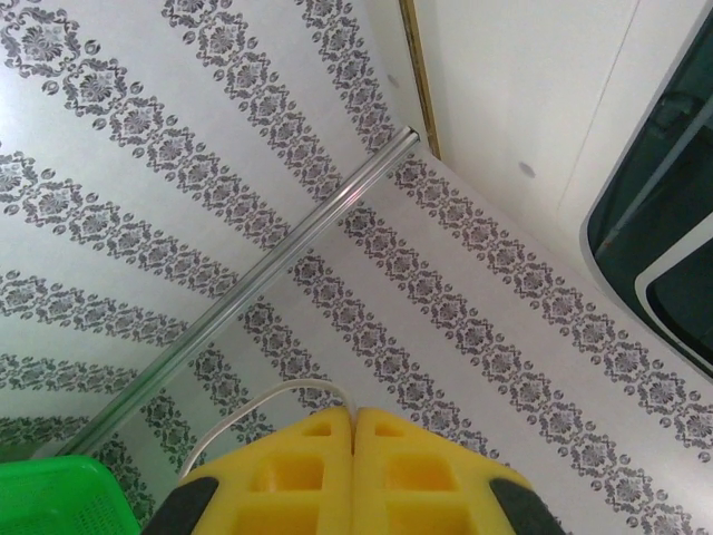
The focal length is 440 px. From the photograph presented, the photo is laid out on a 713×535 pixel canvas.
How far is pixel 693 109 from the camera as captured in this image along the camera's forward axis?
183.4 cm

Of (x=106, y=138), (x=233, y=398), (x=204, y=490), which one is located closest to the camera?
(x=204, y=490)

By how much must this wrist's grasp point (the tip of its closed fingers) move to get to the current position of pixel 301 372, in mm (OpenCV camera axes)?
(-87, 150, 702)

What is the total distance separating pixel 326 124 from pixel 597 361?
0.56 metres

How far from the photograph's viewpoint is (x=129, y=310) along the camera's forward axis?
70.9 cm

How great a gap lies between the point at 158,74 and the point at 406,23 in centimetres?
263.0

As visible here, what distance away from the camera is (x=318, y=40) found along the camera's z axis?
58.1 cm

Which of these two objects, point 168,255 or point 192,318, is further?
point 192,318

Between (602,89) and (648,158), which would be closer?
(602,89)

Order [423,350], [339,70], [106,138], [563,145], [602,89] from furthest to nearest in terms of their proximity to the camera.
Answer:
[563,145]
[602,89]
[423,350]
[339,70]
[106,138]

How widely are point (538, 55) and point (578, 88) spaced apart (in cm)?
24.3

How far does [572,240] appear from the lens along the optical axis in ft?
10.62

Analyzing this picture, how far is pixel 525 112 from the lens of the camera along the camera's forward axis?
245.8cm

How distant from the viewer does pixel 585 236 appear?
3.03m

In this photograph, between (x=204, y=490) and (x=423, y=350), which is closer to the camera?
(x=204, y=490)

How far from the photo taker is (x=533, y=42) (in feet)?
6.57

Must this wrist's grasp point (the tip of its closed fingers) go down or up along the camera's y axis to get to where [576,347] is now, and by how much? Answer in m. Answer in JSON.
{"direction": "down", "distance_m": 0.084}

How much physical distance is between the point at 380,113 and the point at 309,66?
0.659 feet

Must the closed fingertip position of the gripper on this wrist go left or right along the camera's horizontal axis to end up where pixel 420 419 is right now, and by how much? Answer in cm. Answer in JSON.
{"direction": "right", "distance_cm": 11.6}

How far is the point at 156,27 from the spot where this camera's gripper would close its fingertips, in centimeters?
48.7

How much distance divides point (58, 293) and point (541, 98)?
2357mm

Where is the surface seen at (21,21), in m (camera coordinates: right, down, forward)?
(-0.277, -0.211, 0.368)

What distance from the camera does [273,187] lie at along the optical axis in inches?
28.64

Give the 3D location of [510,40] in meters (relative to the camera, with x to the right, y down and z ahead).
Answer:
(0.783, -1.115, 2.102)

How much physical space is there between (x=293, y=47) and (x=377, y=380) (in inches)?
20.76

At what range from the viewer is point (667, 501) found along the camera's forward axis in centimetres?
59.8

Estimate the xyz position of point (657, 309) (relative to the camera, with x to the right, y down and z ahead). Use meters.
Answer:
(2.161, 0.267, 3.034)
